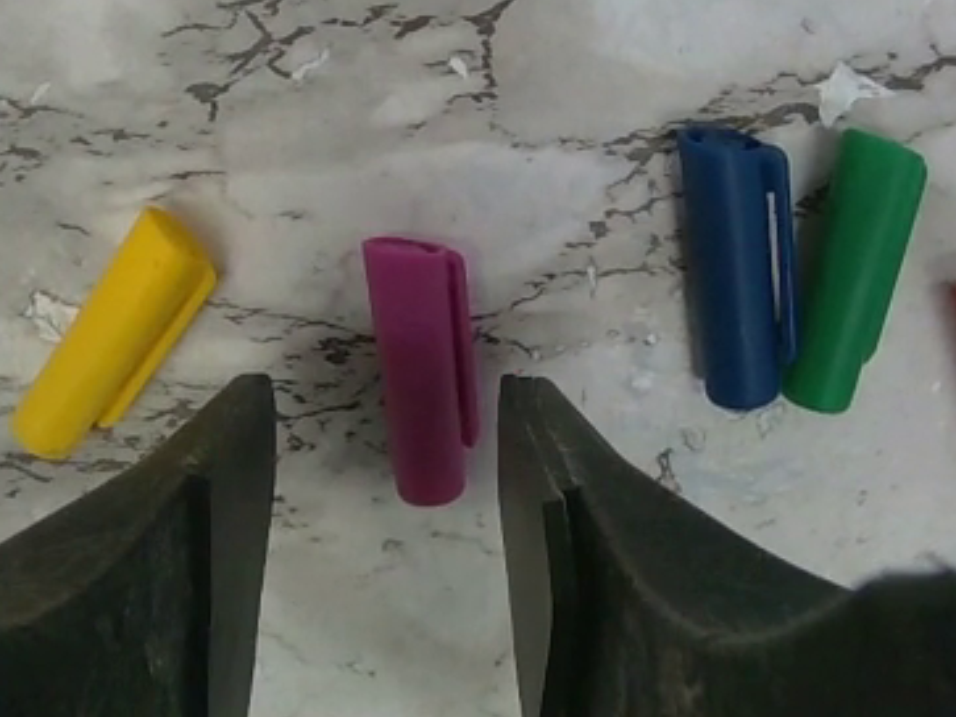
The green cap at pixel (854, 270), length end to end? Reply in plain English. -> It's about 4.0 cm long.
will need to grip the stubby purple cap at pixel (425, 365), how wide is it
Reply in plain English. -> Approximately 1.4 cm.
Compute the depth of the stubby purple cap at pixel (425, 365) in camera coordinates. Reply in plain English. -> Roughly 15.4 cm from the viewpoint.
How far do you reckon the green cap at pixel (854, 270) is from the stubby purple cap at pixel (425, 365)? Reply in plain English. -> My estimate is 6.4 cm.
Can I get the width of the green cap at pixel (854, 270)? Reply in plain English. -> Looks like 1.2 cm.
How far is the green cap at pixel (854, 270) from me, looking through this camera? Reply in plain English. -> That's 14.9 cm.
